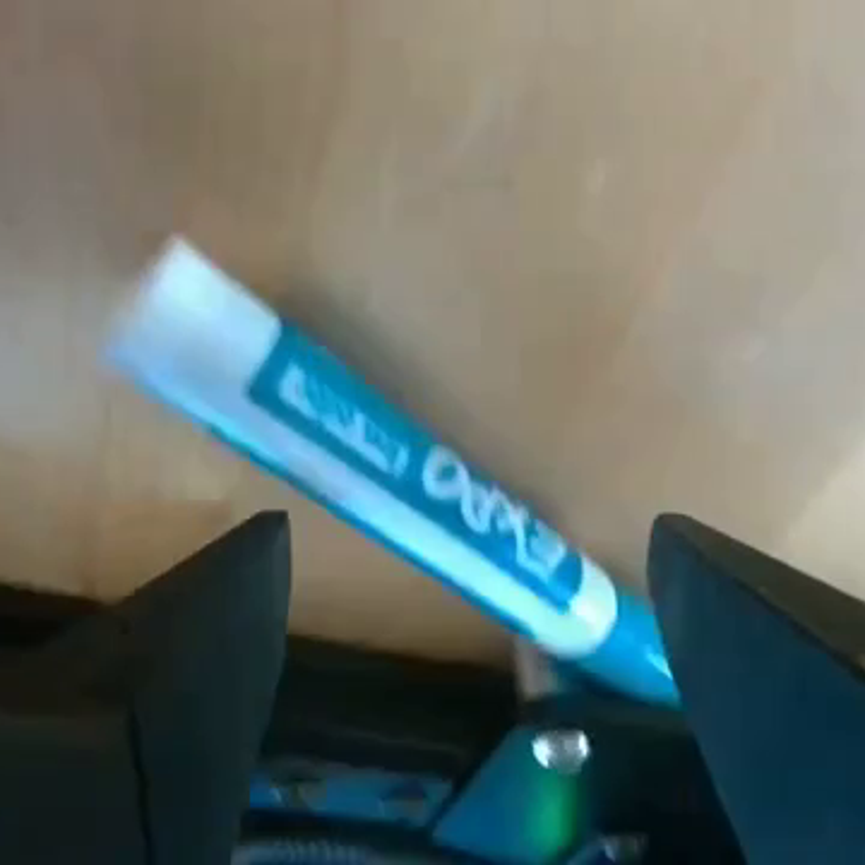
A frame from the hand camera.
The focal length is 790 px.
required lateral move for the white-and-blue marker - left
